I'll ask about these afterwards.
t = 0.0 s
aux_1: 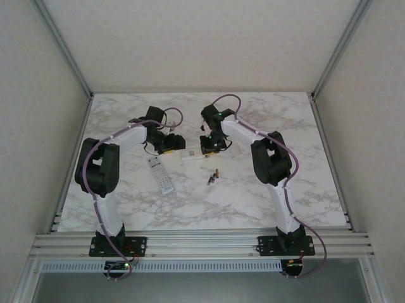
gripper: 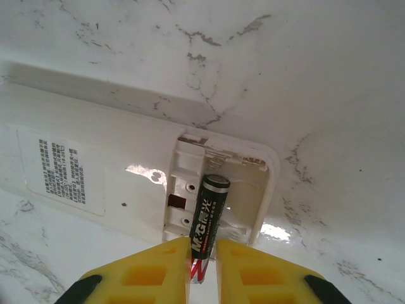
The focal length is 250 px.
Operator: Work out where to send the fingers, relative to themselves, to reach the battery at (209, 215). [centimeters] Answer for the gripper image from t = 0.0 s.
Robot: right: 0.2cm / up: 1.3cm / forward: 0.3cm
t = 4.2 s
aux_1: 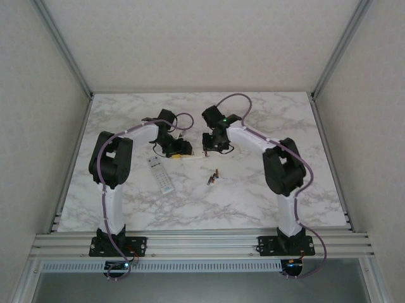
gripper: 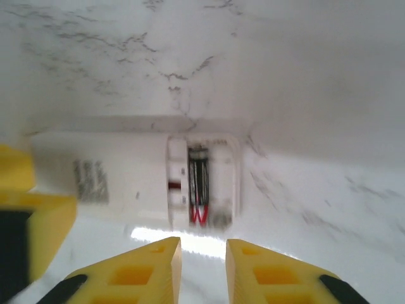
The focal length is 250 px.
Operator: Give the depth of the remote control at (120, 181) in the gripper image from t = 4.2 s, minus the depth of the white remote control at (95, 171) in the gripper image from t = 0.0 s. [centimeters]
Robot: 4.0cm
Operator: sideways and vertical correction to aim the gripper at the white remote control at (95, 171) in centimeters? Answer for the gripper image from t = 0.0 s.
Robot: left: 4.2cm / up: 2.5cm
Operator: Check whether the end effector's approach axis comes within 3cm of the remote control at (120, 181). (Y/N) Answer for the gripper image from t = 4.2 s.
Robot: N
